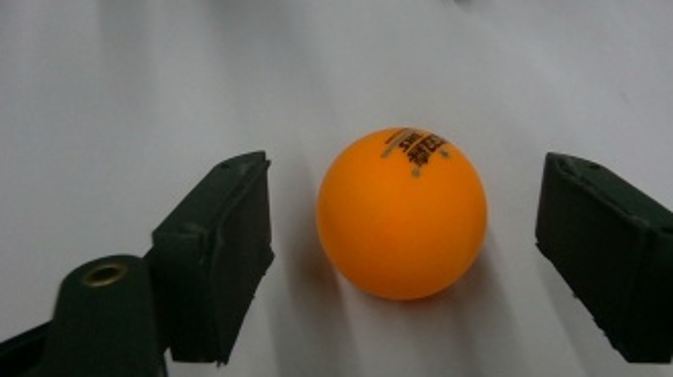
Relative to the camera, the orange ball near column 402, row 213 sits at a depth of 8.8 cm.
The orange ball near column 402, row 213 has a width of 3.8 cm.
